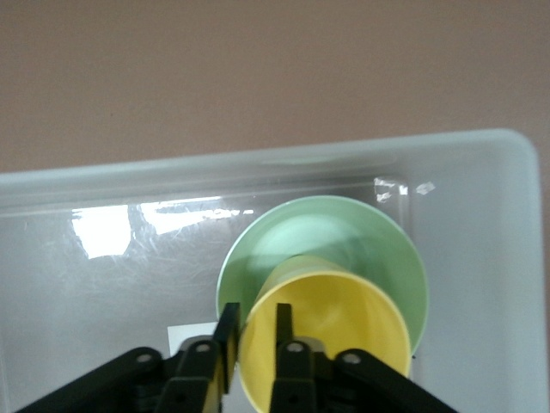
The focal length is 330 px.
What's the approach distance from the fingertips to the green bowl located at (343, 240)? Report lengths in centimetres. 6.1 cm
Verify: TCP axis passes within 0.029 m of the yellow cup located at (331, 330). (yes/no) No
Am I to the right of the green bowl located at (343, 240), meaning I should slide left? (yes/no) No
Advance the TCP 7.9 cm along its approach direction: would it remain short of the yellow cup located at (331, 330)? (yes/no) No
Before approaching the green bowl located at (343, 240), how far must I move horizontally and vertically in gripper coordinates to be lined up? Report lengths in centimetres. Right by 5.4 cm; up by 3.7 cm
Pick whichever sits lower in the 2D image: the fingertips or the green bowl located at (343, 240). The fingertips
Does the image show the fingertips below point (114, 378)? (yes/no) No
